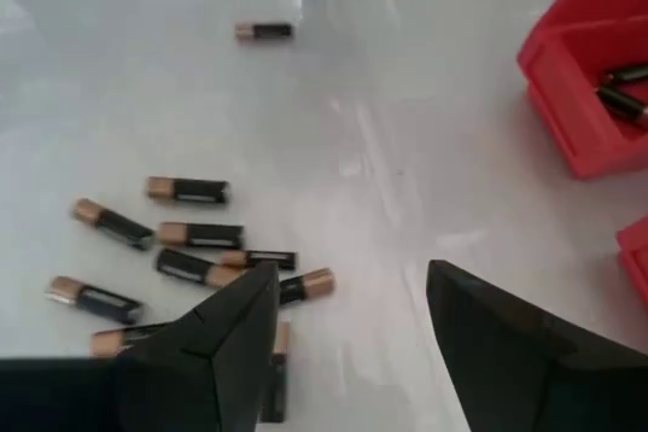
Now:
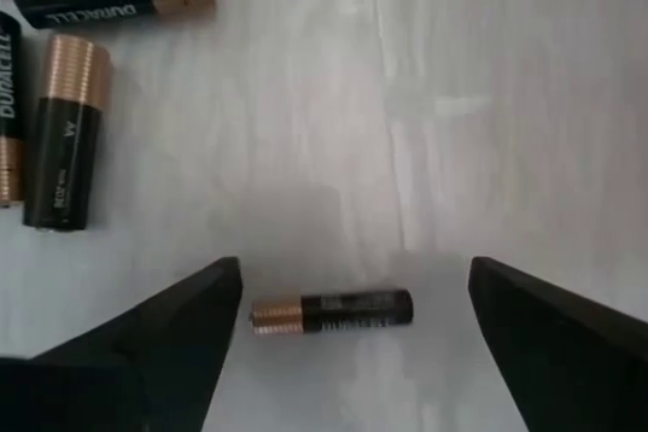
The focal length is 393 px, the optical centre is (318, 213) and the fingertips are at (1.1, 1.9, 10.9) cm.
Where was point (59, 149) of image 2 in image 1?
[274, 378]
